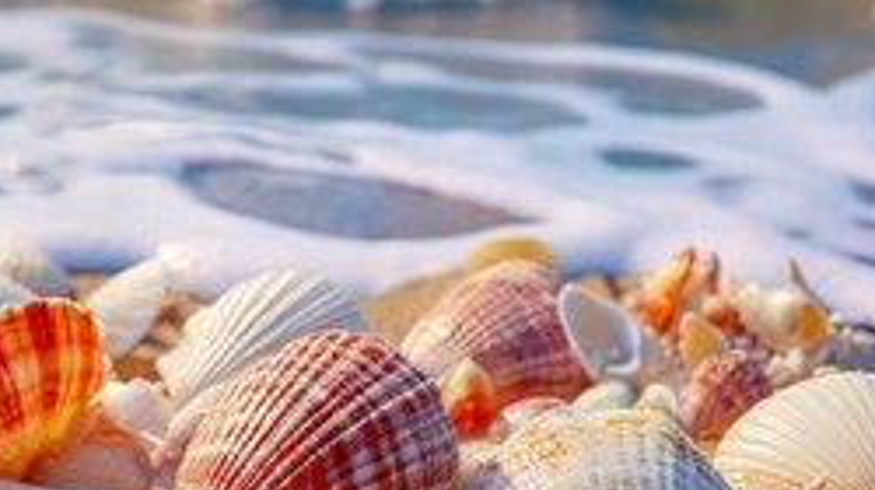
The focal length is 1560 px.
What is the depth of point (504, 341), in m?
0.397
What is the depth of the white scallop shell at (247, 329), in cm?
37.5
